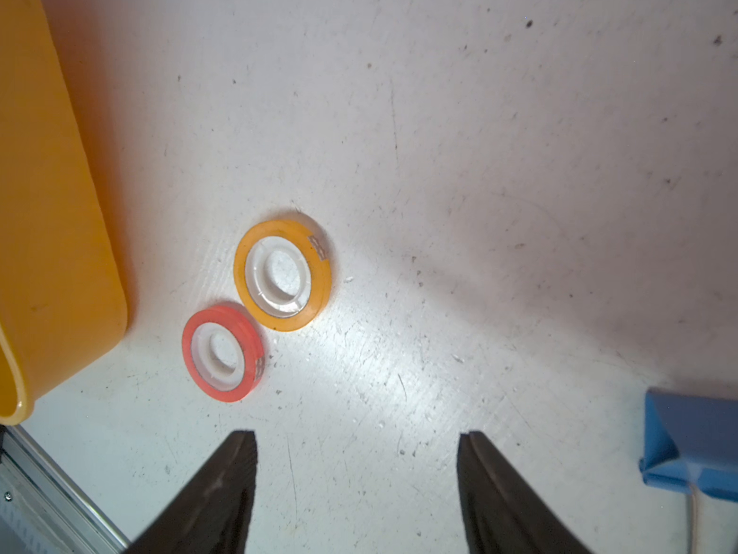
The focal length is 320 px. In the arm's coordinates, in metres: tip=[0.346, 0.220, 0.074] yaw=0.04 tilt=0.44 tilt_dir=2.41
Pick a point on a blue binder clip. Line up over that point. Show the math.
Blue binder clip: at (729, 443)
Spot straight below the gripper: (410, 359)
Offset right in the picture ≈ 0.109 m
Offset up in the picture ≈ -0.002 m
Picture right, in the arm's axes = (cos(yaw), sin(yaw)) = (cos(0.04), sin(0.04)) = (0.999, 0.040)
Picture up, in the arm's axes = (-sin(yaw), cos(yaw)) = (-0.040, 0.999)
Move = offset right * picture right + offset up * picture up = 0.109 * (0.999, 0.040) + (-0.002) * (-0.040, 0.999) = (0.109, 0.002) m
New position = tip + move = (0.346, 0.220) + (0.109, 0.002) = (0.455, 0.222) m
Distance to move = sqrt(0.109^2 + 0.002^2) = 0.109 m
Lined up before moving (within 0.02 m)? 0.109 >= 0.02, so no
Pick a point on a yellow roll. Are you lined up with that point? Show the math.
Yellow roll: at (289, 320)
Spot straight below the gripper: (410, 359)
Offset right in the picture ≈ -0.061 m
Offset up in the picture ≈ 0.014 m
Picture right, in the arm's axes = (cos(yaw), sin(yaw)) = (cos(0.04), sin(0.04)) = (0.999, 0.040)
Picture up, in the arm's axes = (-sin(yaw), cos(yaw)) = (-0.040, 0.999)
Move = offset right * picture right + offset up * picture up = -0.061 * (0.999, 0.040) + 0.014 * (-0.040, 0.999) = (-0.061, 0.012) m
New position = tip + move = (0.346, 0.220) + (-0.061, 0.012) = (0.285, 0.232) m
Distance to move = sqrt((-0.061)^2 + 0.012^2) = 0.062 m
Lined up (within 0.02 m)? 0.062 >= 0.02, so no
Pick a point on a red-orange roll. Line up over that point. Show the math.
Red-orange roll: at (225, 391)
Spot straight below the gripper: (410, 359)
Offset right in the picture ≈ -0.109 m
Offset up in the picture ≈ -0.033 m
Picture right, in the arm's axes = (cos(yaw), sin(yaw)) = (cos(0.04), sin(0.04)) = (0.999, 0.040)
Picture up, in the arm's axes = (-sin(yaw), cos(yaw)) = (-0.040, 0.999)
Move = offset right * picture right + offset up * picture up = -0.109 * (0.999, 0.040) + (-0.033) * (-0.040, 0.999) = (-0.108, -0.037) m
New position = tip + move = (0.346, 0.220) + (-0.108, -0.037) = (0.238, 0.183) m
Distance to move = sqrt((-0.108)^2 + (-0.037)^2) = 0.114 m
Lined up before moving (within 0.02 m)? 0.114 >= 0.02, so no
